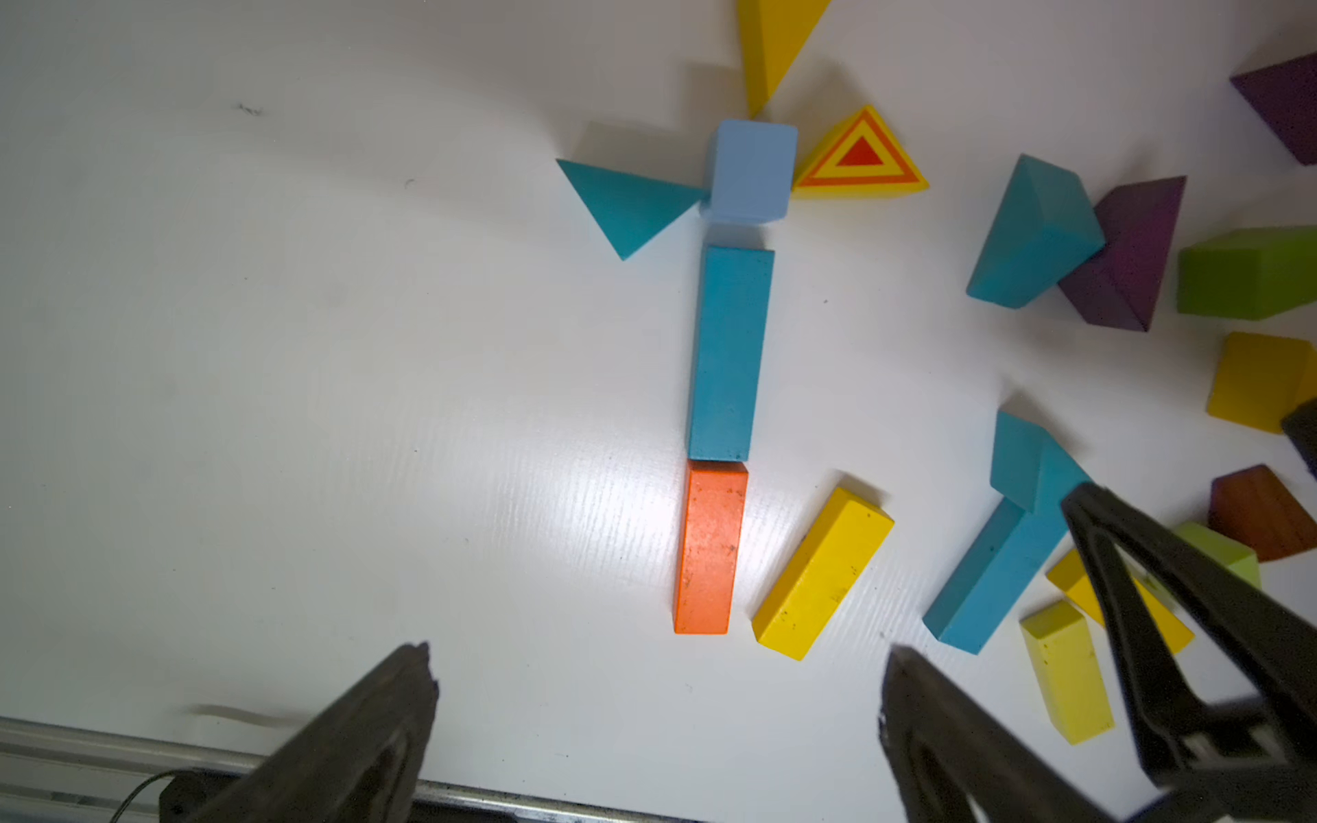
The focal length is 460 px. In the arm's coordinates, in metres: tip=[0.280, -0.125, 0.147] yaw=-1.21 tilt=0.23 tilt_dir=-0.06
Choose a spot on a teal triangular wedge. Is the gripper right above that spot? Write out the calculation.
Teal triangular wedge: at (633, 204)
Spot straight below the gripper: (632, 442)
Offset right in the image ≈ 0.001 m
Offset up in the image ≈ 0.099 m
Image right, in the arm's axes = (cos(yaw), sin(yaw)) = (cos(-1.21), sin(-1.21)) = (0.353, -0.936)
Image up, in the arm's axes = (-sin(yaw), cos(yaw)) = (0.936, 0.353)
Move = offset right × image right + offset up × image up = 0.001 × (0.353, -0.936) + 0.099 × (0.936, 0.353) = (0.093, 0.034) m
Target = tip + move = (0.280, -0.125) + (0.093, 0.034) = (0.373, -0.091) m
Length of the move = √(0.093² + 0.034²) = 0.099 m
Lined up (within 0.02 m)? 0.099 ≥ 0.02, so no
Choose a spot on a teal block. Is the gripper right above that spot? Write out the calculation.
Teal block: at (1045, 235)
Spot straight below the gripper: (632, 442)
Offset right in the image ≈ 0.167 m
Offset up in the image ≈ 0.089 m
Image right, in the arm's axes = (cos(yaw), sin(yaw)) = (cos(-1.21), sin(-1.21)) = (0.353, -0.936)
Image up, in the arm's axes = (-sin(yaw), cos(yaw)) = (0.936, 0.353)
Move = offset right × image right + offset up × image up = 0.167 × (0.353, -0.936) + 0.089 × (0.936, 0.353) = (0.142, -0.125) m
Target = tip + move = (0.280, -0.125) + (0.142, -0.125) = (0.422, -0.250) m
Length of the move = √(0.142² + (-0.125)²) = 0.189 m
Lined up (within 0.02 m)? 0.189 ≥ 0.02, so no
